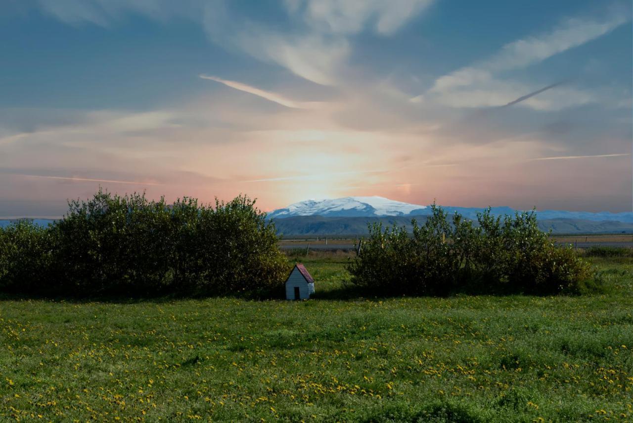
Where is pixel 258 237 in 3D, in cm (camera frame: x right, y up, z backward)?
(-525, -235, -4003)

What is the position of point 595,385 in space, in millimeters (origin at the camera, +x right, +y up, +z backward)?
(7989, -4960, -12680)

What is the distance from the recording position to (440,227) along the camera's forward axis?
124 ft

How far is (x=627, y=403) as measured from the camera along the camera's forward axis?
10.8m

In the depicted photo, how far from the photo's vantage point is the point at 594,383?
12.9 metres

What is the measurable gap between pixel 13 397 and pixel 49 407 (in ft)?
4.78

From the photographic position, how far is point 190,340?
19516 millimetres

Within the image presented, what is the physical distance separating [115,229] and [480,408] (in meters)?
36.9

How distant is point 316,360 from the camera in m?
15.6

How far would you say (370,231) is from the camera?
36844mm

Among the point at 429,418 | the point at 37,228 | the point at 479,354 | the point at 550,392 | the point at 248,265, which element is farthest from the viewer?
the point at 37,228

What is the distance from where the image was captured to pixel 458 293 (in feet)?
113

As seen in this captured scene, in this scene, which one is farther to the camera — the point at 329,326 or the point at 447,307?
the point at 447,307

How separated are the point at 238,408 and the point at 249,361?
4.54 m

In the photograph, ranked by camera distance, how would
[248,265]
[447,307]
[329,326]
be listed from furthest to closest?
[248,265]
[447,307]
[329,326]

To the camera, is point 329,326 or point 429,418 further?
point 329,326

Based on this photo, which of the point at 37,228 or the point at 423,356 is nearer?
the point at 423,356

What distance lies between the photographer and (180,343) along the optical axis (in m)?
18.9

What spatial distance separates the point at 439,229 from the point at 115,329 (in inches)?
1021

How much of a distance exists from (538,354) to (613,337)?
404cm

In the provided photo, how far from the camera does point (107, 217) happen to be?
4094cm

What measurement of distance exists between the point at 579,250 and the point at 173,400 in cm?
6878

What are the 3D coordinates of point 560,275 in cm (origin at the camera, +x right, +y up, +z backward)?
(1872, -489, -3406)
